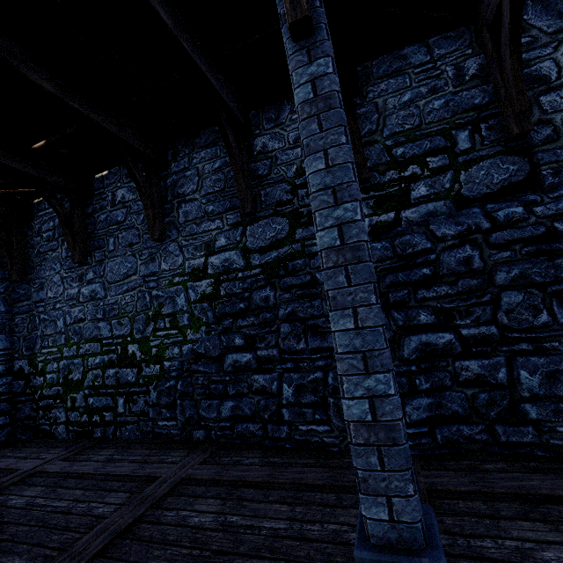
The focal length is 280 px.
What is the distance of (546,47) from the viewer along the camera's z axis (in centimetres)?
382

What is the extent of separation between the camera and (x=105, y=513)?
130 inches

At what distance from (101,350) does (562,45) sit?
937cm

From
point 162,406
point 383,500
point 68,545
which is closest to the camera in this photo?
point 383,500

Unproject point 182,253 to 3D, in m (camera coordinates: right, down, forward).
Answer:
(-2.01, -0.56, 5.70)

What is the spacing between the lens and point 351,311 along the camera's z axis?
2000mm

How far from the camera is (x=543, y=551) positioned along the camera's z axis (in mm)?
2031

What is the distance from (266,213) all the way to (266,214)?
0.02 metres

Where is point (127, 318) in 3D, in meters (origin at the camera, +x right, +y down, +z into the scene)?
(-3.29, 0.80, 6.04)

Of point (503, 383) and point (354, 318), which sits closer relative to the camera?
point (354, 318)

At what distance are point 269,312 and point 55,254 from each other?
5952 millimetres

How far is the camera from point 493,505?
253cm

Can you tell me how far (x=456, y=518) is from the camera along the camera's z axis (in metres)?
2.45

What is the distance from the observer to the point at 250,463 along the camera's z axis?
3.98m

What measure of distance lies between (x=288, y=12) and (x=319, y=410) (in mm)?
4432

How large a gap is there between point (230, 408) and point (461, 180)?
5.08 metres

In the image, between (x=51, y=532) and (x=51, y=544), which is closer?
(x=51, y=544)

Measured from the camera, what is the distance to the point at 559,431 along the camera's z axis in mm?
3045

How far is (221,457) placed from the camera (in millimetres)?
4285

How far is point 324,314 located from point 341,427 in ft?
5.12

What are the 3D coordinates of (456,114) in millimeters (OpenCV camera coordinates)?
(2624, -2505, 4230)

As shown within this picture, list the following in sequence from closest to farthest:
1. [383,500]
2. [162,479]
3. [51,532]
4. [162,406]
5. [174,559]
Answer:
[383,500], [174,559], [51,532], [162,479], [162,406]

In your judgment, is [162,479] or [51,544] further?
[162,479]
